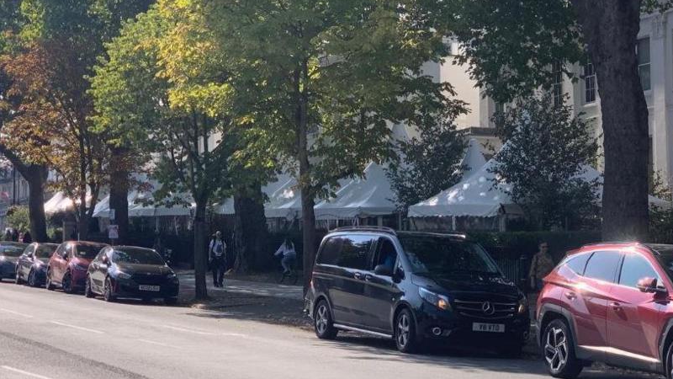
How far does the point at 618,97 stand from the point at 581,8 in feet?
5.92

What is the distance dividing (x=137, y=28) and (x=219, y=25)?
838cm

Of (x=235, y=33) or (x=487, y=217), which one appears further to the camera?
(x=487, y=217)

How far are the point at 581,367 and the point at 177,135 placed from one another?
1764cm

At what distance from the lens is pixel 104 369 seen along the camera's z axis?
45.7 feet

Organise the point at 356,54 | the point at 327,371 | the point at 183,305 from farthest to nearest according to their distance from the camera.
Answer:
1. the point at 183,305
2. the point at 356,54
3. the point at 327,371

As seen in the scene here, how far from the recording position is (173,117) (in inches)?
1140

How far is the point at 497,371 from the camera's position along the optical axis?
14959mm

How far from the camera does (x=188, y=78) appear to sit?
77.5 feet

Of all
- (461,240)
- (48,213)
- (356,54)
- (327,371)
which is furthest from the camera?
(48,213)

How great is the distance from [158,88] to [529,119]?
1075cm

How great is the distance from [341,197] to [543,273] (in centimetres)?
1598

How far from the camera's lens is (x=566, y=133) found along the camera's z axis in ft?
105

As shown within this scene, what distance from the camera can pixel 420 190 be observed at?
37.2m

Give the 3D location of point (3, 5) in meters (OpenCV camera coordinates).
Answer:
(-14.09, -7.78, 47.38)

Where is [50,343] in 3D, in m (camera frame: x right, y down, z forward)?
(-4.33, 2.33, 17.11)

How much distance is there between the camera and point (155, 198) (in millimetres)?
31264

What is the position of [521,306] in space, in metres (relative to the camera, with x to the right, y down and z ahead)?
(2.78, 1.75, 16.93)

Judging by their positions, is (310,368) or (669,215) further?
(669,215)

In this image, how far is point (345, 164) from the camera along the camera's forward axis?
2423 centimetres

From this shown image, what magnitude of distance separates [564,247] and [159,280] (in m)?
10.4

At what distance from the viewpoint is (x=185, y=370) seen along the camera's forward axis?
45.9 feet

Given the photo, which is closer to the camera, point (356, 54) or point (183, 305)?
point (356, 54)
